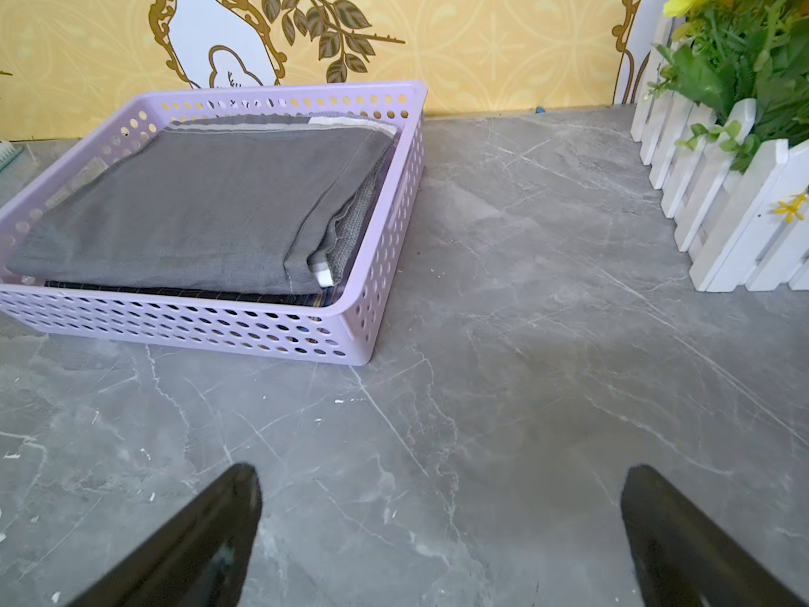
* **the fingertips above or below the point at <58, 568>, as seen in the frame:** Above.
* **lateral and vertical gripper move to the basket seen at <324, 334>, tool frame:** 7.1 centimetres to the left / 6.5 centimetres down.
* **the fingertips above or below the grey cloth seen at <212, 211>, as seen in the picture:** Below.
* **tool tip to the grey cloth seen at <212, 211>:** 31.5 centimetres.
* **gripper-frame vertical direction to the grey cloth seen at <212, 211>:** Down.
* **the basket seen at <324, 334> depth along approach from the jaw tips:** 14.4 centimetres.
